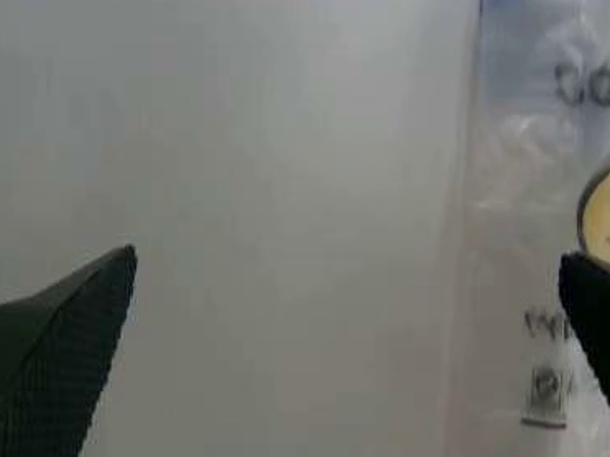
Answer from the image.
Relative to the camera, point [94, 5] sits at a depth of 45.3 cm.
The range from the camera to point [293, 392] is 52.9 cm.
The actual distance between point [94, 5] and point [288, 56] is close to 16.6 cm.
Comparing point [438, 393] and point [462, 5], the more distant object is point [438, 393].
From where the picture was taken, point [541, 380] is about 44.1 cm away.
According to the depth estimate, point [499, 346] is 46.0 cm from the camera.
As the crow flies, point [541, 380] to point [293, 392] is 22.9 cm.
